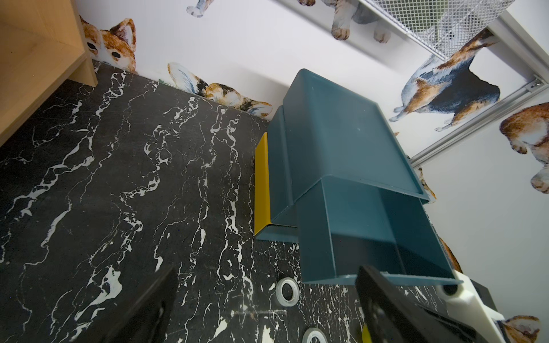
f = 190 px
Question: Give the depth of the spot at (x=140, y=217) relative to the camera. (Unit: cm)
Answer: 31.1

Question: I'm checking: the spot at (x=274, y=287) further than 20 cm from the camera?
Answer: yes

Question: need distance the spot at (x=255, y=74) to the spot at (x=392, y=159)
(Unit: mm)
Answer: 377

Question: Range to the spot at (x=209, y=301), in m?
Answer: 0.292

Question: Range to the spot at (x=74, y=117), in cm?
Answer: 34.8

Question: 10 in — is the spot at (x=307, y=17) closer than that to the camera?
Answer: no

